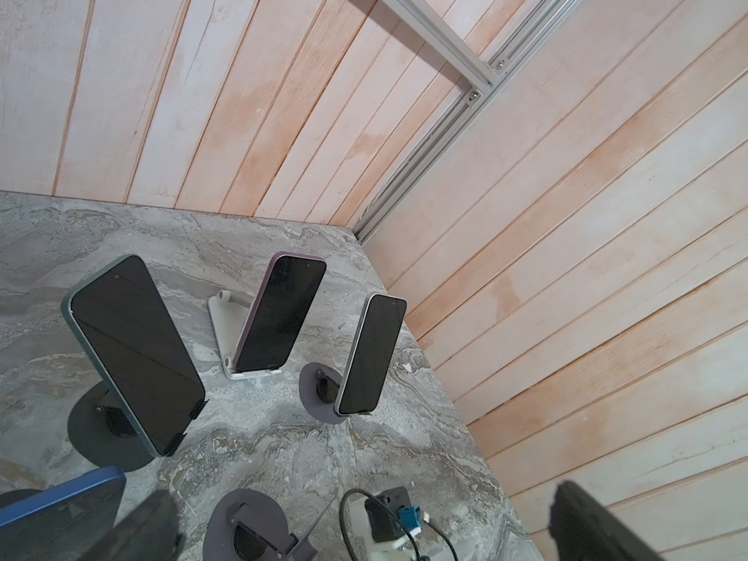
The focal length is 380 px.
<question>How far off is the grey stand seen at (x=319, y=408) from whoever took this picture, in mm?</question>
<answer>I'd say 507 mm.</answer>
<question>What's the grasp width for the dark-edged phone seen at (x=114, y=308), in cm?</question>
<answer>Something like 6.8 cm.</answer>
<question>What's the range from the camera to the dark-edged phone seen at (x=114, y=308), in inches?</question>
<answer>The depth is 10.9 in.</answer>
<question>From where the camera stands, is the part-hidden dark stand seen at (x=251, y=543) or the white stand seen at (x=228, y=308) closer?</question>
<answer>Should be the part-hidden dark stand.</answer>
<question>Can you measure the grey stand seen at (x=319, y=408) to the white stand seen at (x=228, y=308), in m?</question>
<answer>Best guess: 0.170 m.</answer>
